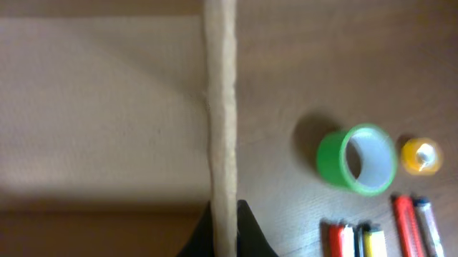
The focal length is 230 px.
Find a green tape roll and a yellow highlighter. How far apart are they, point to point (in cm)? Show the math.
Green tape roll: pixel (369, 139), depth ≈ 33.1 cm
Yellow highlighter: pixel (374, 235), depth ≈ 32.9 cm
Offset in the image plane ≈ 13.7 cm
Depth offset = 33.1 − 32.9 = 0.2 cm
Total distance = √(offset in the image plane² + depth offset²) = √(13.7² + 0.2²) = 13.7 cm
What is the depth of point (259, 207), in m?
0.309
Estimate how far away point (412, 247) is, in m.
0.350
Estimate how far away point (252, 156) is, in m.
0.320
